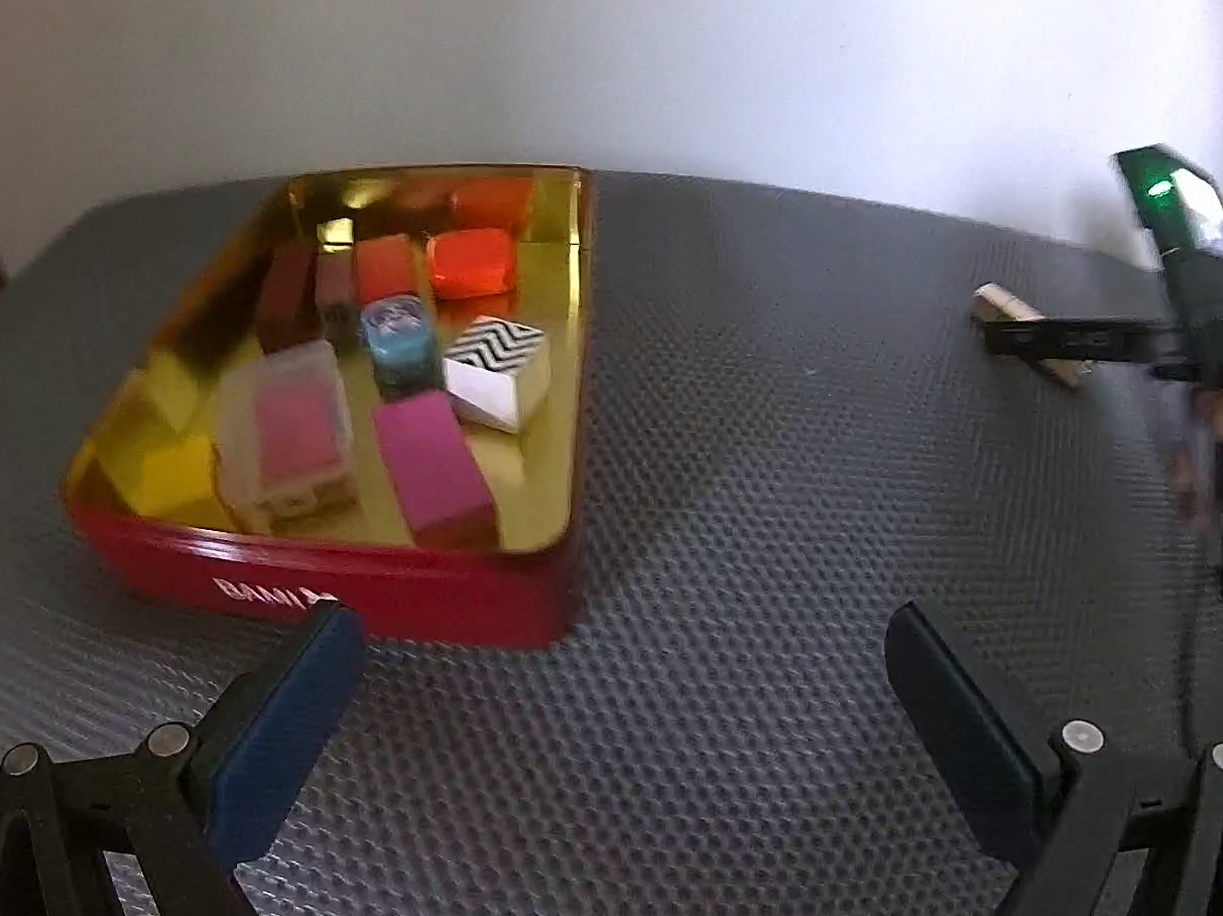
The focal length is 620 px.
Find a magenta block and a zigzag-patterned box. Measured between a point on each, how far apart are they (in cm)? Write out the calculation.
Magenta block: at (434, 473), depth ≈ 20.1 cm
Zigzag-patterned box: at (497, 367), depth ≈ 22.9 cm
Offset across the image ≈ 4.1 cm
Depth offset = 22.9 − 20.1 = 2.8 cm
Distance = √(offset across the image² + depth offset²) = √(4.1² + 2.8²) = 5.0 cm
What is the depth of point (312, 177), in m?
0.302
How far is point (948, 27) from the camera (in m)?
0.327
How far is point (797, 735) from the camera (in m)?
0.176
